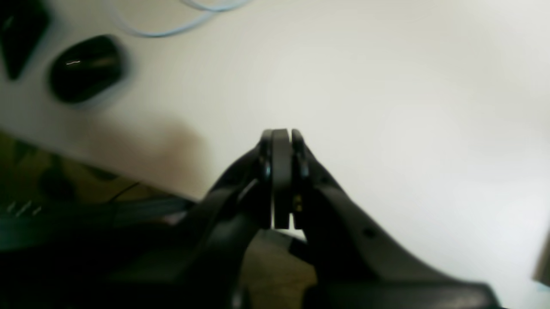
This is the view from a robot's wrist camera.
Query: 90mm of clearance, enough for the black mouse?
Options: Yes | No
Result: Yes
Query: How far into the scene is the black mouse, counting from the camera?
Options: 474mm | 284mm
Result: 284mm
